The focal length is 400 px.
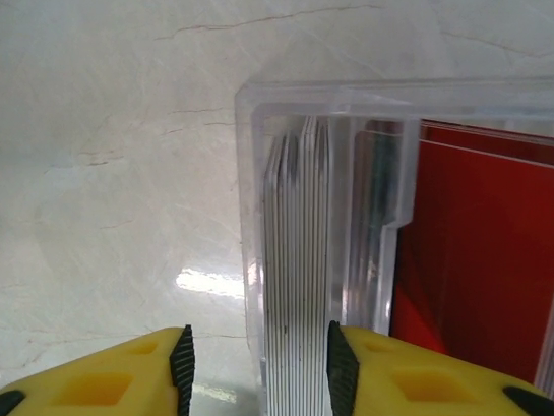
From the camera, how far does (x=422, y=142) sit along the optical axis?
3.42 inches

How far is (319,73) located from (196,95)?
0.043 m

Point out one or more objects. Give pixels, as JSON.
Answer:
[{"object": "clear box", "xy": [340, 104]}]

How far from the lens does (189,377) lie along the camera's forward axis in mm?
91

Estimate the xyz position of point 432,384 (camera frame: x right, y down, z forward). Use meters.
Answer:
(0.027, 0.031, 0.072)

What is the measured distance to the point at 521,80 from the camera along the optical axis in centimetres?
11.6

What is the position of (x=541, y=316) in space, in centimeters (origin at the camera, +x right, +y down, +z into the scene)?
(4.7, 1.9, 7.5)

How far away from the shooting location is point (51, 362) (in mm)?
199

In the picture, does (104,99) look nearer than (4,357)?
Yes

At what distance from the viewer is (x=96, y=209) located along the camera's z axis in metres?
0.161

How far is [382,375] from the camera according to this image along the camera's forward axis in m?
0.068

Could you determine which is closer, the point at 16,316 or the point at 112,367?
the point at 112,367

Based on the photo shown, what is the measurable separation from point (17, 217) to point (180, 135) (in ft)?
0.300

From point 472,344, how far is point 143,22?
134 mm

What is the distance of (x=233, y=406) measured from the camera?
182 mm

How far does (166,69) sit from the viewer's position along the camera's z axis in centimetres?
13.6

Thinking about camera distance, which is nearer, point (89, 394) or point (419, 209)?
point (89, 394)
